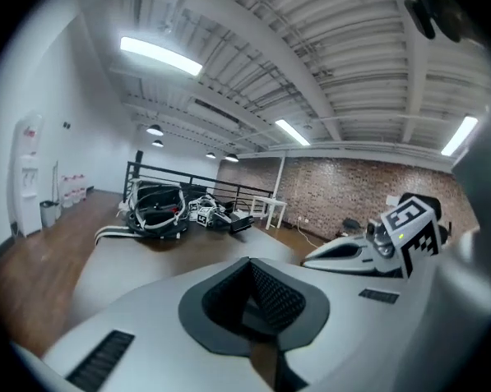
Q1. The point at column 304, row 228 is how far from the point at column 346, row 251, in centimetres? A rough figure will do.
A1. approx. 356 centimetres

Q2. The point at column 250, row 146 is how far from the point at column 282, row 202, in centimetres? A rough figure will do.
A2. approx. 286 centimetres

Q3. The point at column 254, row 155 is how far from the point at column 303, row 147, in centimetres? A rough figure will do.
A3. approx. 222 centimetres

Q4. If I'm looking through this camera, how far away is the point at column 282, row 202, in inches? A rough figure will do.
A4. approx. 126 inches

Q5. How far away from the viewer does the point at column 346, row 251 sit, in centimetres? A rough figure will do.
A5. approx. 16 centimetres

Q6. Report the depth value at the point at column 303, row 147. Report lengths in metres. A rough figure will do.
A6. approx. 3.39 metres

